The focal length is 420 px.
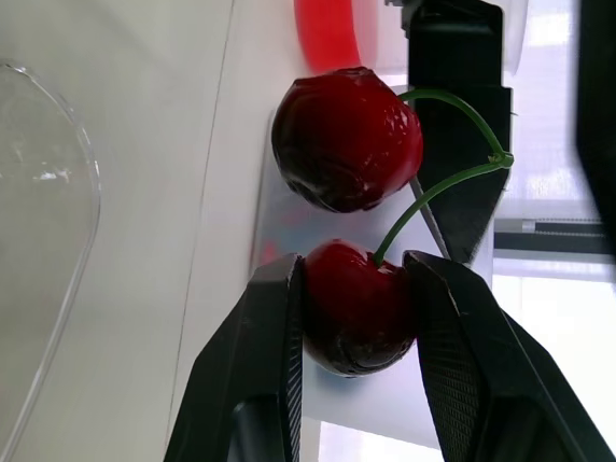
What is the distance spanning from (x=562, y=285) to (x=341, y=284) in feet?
2.628

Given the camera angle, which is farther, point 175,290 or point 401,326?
point 175,290

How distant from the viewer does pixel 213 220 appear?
36.6cm

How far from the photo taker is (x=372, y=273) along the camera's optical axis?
0.090 metres

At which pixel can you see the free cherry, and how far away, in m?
[345,138], 0.088 m

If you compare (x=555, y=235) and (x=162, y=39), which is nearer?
(x=162, y=39)

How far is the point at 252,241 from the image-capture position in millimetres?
428

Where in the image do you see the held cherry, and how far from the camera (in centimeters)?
(359, 310), 8.7 centimeters

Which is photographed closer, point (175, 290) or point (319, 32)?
point (175, 290)

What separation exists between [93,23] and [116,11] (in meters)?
0.022

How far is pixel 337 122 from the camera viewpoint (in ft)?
0.287

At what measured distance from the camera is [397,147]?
0.298 feet

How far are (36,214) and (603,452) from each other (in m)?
0.236

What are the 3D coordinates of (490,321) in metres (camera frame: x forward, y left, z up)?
(0.066, -0.029, -0.014)

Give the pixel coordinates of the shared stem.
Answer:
(445,182)

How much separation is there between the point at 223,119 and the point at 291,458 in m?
0.343

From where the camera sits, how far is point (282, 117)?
0.307 feet

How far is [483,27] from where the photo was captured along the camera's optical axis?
127mm

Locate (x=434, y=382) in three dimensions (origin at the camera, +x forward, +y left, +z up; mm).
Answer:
(79, -24, -29)

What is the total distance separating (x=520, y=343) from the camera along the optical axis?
0.209 feet
